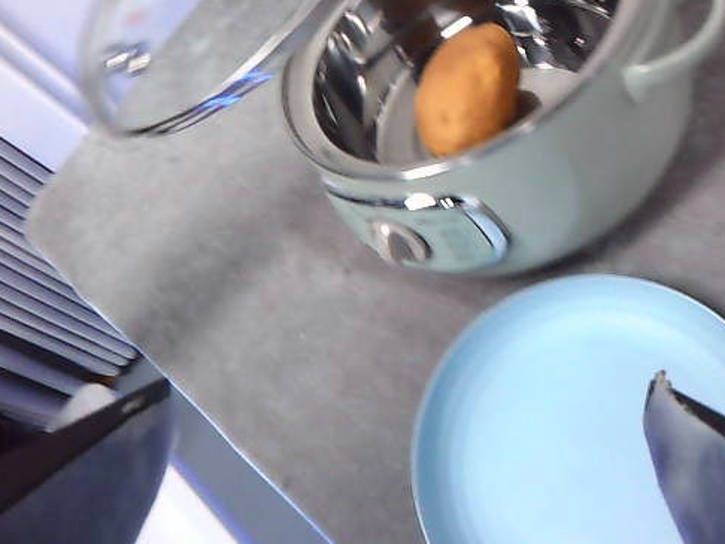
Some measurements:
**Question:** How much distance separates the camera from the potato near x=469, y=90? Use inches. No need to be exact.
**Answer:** 16 in

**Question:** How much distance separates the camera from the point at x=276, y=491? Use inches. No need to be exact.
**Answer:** 18 in

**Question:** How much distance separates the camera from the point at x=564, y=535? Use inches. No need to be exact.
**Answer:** 14 in

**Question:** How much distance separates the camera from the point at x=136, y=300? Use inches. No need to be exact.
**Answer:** 25 in

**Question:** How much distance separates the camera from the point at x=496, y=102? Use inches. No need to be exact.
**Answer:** 16 in

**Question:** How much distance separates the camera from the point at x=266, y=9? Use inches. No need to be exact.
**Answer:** 30 in

